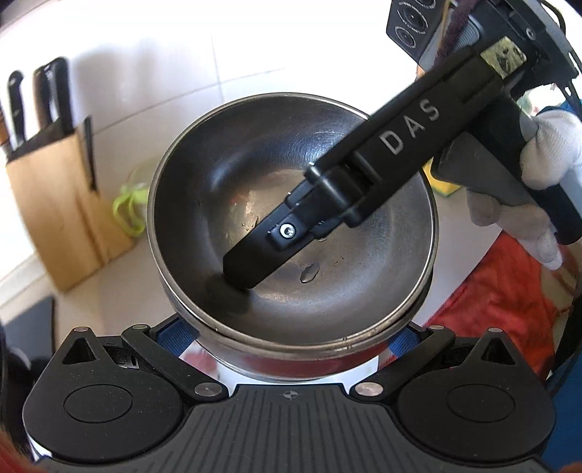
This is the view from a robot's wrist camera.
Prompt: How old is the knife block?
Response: The photo doesn't show how old the knife block is.

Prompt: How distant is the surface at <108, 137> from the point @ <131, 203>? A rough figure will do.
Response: 13 cm

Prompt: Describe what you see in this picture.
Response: A black gripper holds a dark, round pan or bowl with a few drops of liquid in it over a light surface, with a wooden knife block at the left and a red cloth at the right.

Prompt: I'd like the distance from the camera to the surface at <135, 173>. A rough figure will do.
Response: 32 cm

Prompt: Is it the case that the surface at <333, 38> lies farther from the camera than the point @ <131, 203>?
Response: Yes

